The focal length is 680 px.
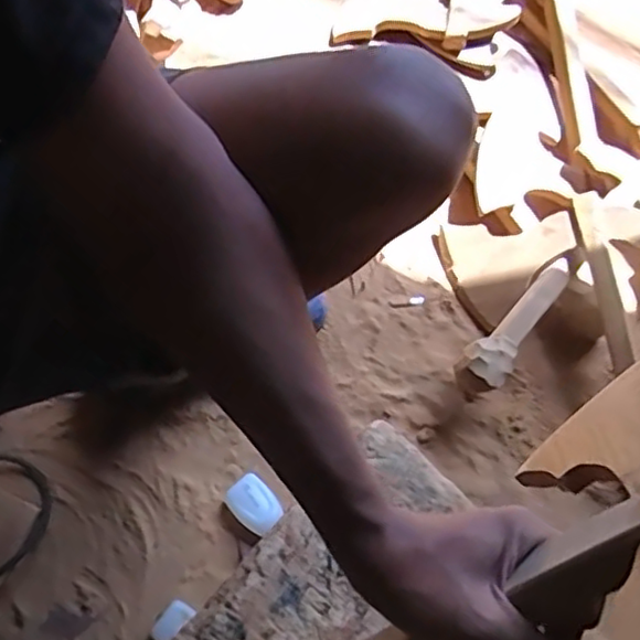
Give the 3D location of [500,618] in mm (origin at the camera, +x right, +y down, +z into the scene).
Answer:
(88, 147, 340)

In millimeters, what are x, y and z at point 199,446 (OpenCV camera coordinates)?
(-132, 138, 731)

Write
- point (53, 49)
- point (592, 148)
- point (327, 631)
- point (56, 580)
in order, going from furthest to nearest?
1. point (592, 148)
2. point (56, 580)
3. point (327, 631)
4. point (53, 49)

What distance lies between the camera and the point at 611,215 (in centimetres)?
76.7

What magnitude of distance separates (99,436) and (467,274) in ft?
1.531

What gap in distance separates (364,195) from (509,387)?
0.508 metres

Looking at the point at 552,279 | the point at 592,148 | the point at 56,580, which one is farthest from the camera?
the point at 592,148

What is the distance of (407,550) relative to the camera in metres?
0.356

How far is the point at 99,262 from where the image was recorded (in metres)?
0.327

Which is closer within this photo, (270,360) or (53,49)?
(53,49)

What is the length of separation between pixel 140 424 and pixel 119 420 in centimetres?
2.3

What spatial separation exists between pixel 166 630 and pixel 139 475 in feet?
0.513

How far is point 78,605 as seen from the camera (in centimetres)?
65.6

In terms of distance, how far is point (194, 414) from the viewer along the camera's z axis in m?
0.736

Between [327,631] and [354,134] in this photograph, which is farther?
[327,631]

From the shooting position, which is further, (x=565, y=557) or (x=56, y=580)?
(x=56, y=580)

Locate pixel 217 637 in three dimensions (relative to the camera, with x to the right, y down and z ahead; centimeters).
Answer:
(-8.0, 24.7, 51.9)

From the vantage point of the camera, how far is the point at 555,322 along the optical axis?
32.16 inches

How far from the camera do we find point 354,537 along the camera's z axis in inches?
14.19

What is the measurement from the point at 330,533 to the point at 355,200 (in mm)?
180

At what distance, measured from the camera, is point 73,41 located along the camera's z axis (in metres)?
0.241

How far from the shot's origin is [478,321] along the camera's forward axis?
824 millimetres

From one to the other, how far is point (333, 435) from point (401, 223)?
0.115 metres
